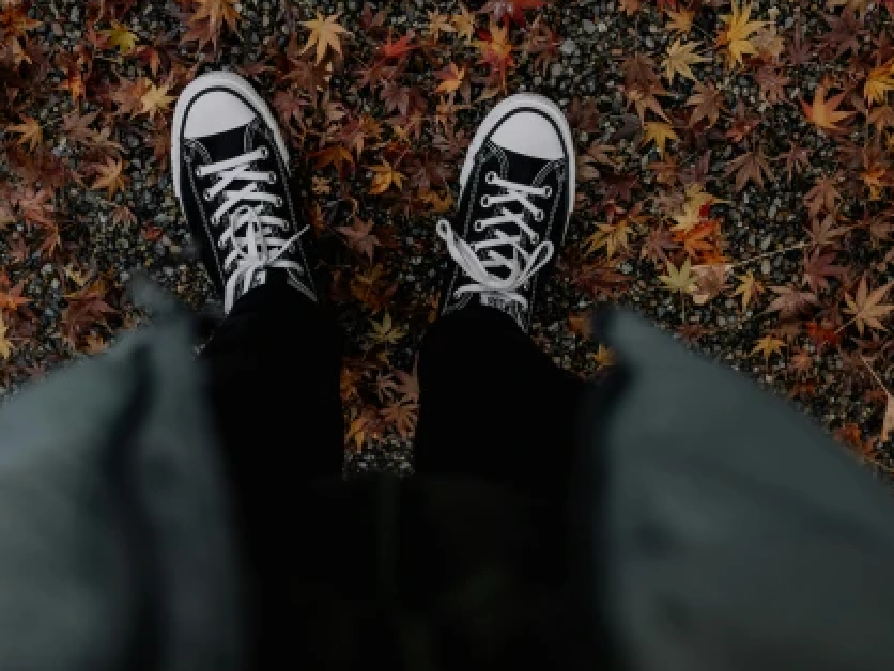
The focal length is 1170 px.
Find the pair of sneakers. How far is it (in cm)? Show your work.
Position in the image: (274, 229)
Edge pixels: (172, 174), (569, 212)
Span in pixels = √((569 - 172)² + (212 - 174)²) = 399 px
Physical span ≈ 36.2 cm
Distance from the camera = focal length × physical span / span in pixels = 1170 × 36.2 / 399 = 106.2 cm
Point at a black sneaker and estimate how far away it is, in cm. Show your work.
Position in the image: (236, 186)
Edge pixels: (204, 75), (264, 281)
Span in pixels = √((264 - 204)² + (281 - 75)²) = 215 px
Physical span ≈ 19.4 cm
Distance from the camera = focal length × physical span / span in pixels = 1170 × 19.4 / 215 = 105.6 cm
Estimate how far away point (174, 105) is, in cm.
105.2
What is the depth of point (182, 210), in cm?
109.0
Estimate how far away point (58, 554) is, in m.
0.621
